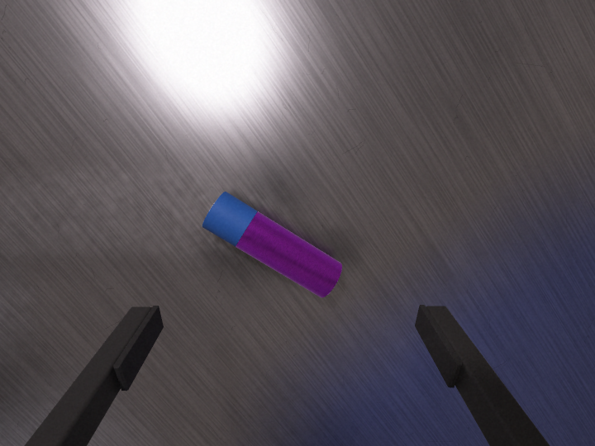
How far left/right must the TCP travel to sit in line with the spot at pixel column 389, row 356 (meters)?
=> right 0.06 meters
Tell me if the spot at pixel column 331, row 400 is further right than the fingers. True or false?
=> true
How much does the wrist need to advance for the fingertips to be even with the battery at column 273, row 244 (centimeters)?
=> 4 centimeters
